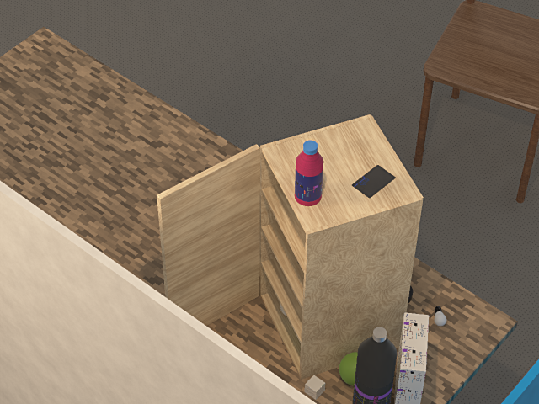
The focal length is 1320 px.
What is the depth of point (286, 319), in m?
3.28
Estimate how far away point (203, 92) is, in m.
4.89
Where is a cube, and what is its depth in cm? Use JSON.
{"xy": [314, 387], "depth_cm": 311.6}
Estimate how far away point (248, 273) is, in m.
3.23
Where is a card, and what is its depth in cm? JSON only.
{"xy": [373, 181], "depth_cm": 285.2}
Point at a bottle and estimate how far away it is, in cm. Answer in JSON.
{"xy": [308, 175], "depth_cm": 273.1}
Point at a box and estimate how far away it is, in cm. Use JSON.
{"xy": [412, 359], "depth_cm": 296.2}
